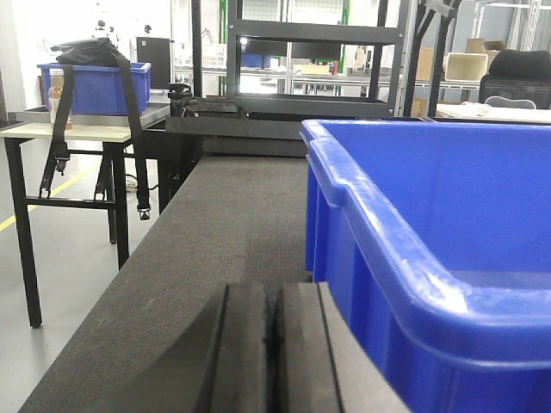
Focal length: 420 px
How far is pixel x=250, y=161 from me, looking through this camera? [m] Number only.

1.004

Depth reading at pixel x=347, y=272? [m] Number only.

0.263

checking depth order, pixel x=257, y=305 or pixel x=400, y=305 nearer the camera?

pixel x=257, y=305

